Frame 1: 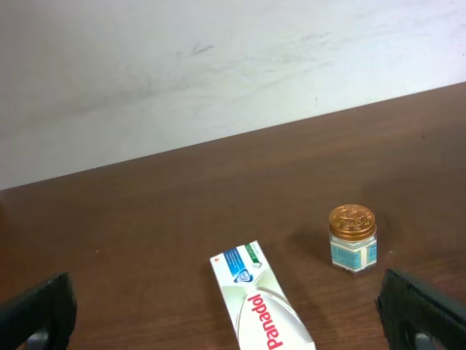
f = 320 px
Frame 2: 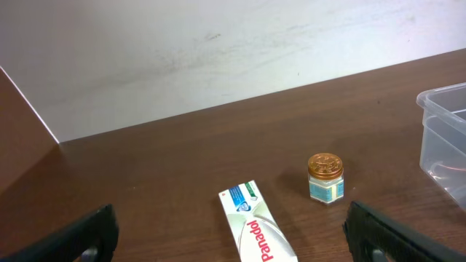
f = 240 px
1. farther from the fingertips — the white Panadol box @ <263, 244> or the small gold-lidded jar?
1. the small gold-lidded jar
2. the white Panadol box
1
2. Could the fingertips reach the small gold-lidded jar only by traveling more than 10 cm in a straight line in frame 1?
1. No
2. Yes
2
